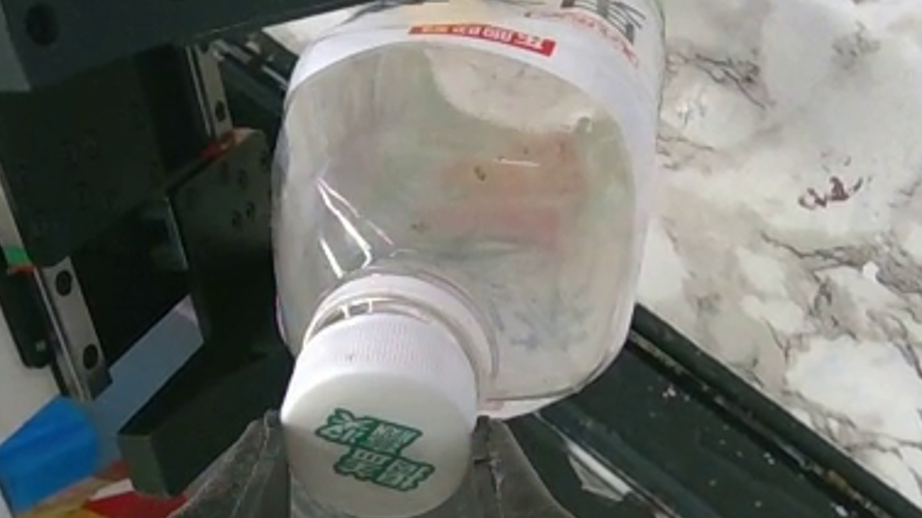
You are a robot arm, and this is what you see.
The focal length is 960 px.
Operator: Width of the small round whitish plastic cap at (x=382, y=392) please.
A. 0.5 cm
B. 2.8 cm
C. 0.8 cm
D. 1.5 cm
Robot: B.
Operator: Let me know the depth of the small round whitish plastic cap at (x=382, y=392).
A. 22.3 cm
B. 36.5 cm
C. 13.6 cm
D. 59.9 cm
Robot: C.
